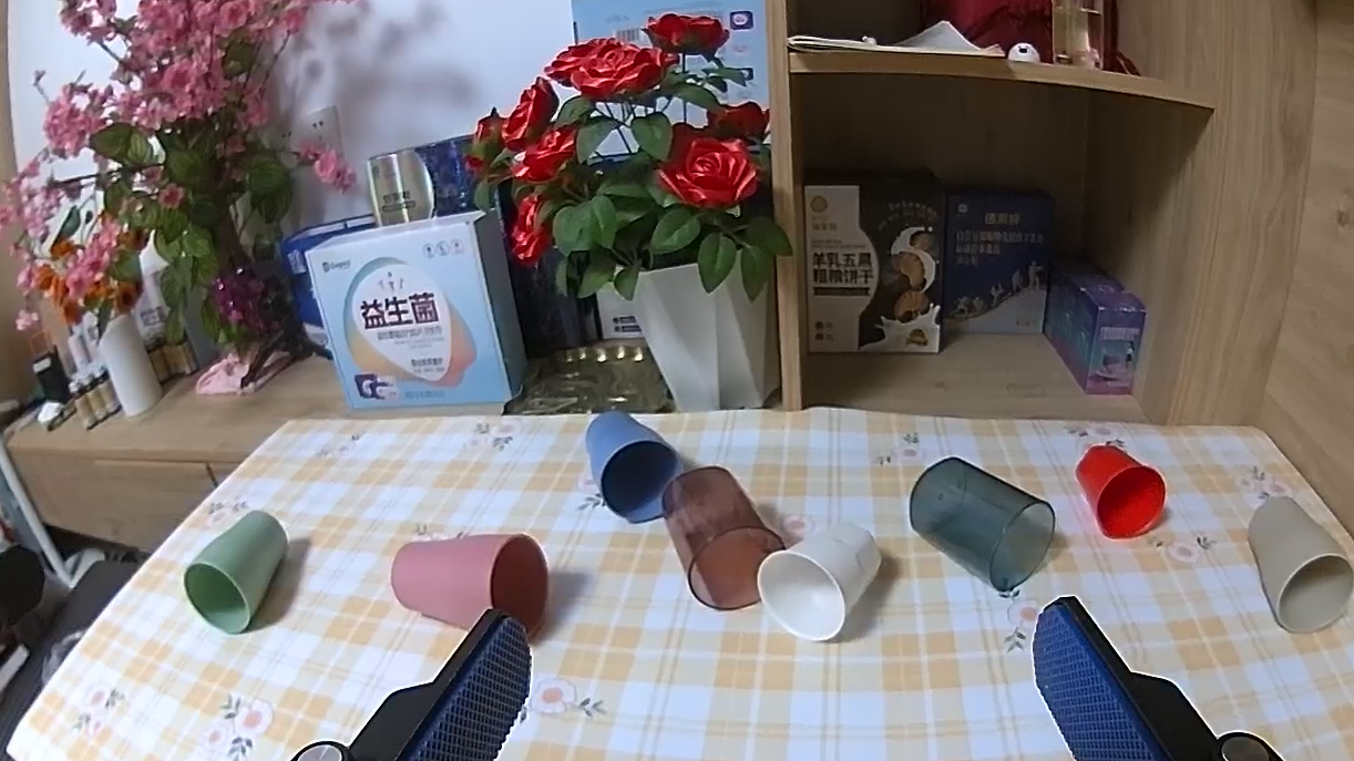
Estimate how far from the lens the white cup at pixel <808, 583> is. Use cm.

~44 cm

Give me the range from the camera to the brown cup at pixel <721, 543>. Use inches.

~17 in

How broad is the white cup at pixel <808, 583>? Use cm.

~6 cm

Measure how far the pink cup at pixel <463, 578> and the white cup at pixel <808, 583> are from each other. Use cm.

~23 cm

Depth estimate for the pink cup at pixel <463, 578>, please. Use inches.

~16 in

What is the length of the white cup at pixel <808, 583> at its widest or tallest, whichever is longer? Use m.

~0.08 m

